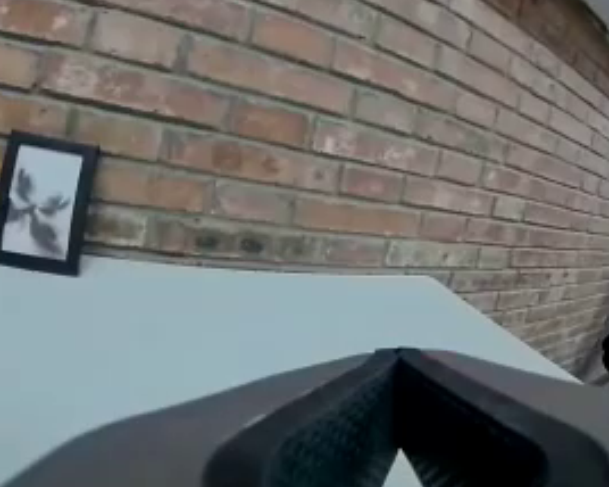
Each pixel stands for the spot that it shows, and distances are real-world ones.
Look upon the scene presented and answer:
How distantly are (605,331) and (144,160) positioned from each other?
1737mm

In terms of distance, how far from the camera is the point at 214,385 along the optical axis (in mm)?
310

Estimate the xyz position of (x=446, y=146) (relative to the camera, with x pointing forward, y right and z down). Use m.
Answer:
(0.547, 0.247, -0.167)

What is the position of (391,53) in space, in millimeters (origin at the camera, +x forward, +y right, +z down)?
(455, 125, -288)

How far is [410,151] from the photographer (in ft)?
1.732

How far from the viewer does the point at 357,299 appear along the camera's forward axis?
1.662 ft

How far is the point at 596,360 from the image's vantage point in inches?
48.66

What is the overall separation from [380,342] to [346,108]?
0.325 m

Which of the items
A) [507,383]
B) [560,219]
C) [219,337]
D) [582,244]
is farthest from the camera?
[582,244]

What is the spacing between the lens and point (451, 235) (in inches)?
24.55

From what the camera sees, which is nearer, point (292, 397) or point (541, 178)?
point (292, 397)

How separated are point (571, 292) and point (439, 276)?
62.1 centimetres

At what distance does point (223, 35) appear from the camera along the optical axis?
38.8cm

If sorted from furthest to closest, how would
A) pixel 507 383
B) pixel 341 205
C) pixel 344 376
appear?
pixel 341 205 → pixel 344 376 → pixel 507 383

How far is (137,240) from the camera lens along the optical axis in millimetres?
457

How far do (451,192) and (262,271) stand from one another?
36.1cm

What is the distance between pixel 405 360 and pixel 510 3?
2.316 feet

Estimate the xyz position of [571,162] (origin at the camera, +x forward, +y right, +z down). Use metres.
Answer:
(0.681, 0.671, -0.184)

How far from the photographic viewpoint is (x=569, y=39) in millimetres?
542

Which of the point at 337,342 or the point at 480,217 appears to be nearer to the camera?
the point at 337,342

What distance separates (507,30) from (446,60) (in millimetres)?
176

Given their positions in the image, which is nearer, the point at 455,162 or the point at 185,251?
the point at 185,251

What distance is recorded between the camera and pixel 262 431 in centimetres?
7.5
